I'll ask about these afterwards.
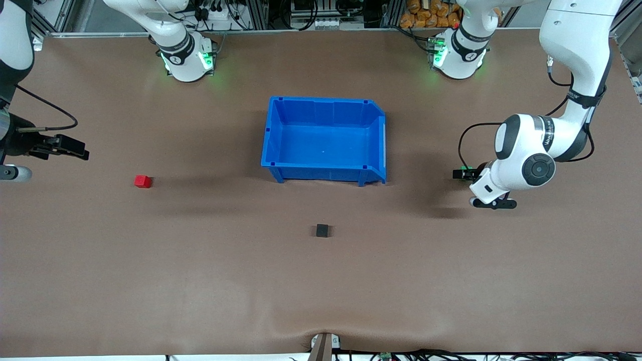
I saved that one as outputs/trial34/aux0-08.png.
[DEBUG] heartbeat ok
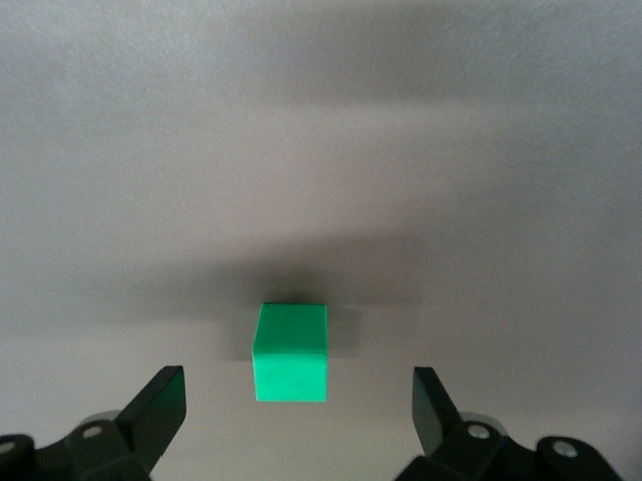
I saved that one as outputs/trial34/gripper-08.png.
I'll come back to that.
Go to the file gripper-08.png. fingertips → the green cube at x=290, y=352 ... 0.017 m
